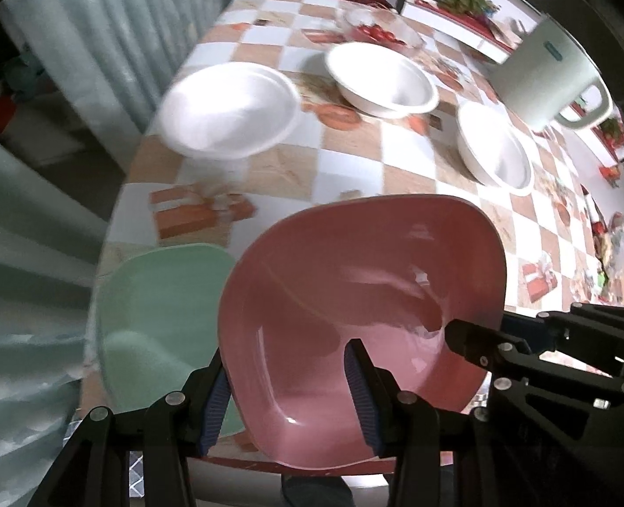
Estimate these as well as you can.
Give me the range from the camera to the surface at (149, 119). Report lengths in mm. 679 mm, roughly.
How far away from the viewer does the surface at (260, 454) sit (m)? The depth is 0.185 m.
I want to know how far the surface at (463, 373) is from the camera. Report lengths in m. 0.125 m or so.
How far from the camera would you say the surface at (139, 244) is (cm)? Its depth is about 22.0 cm.
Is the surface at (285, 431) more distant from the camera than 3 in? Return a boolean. true
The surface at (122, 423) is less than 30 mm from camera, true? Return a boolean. false
